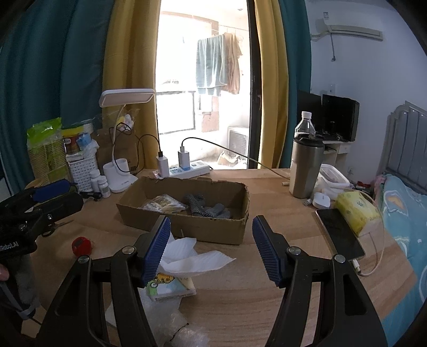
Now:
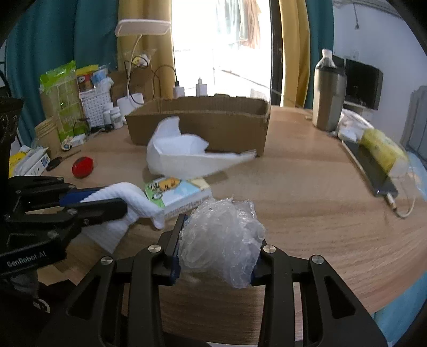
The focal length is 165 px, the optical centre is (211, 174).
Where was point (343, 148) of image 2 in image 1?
[316, 219]
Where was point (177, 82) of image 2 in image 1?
[160, 152]
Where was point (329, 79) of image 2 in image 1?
[307, 153]
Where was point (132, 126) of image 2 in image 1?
[122, 211]
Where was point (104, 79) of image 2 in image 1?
[89, 144]
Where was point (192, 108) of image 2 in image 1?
[177, 192]
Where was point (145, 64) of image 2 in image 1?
[129, 129]
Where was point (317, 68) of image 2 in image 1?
[296, 140]
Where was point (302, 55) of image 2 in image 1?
[280, 102]
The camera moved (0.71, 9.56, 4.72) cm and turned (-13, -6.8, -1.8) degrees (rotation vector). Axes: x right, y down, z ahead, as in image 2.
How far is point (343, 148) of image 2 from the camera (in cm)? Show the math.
In image 1: (316, 219)
Lens distortion: too large to triangulate
Depth ≈ 26.4 cm
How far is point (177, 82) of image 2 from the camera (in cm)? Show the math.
In image 1: (160, 152)
Lens distortion: too large to triangulate
Depth ≈ 42.9 cm
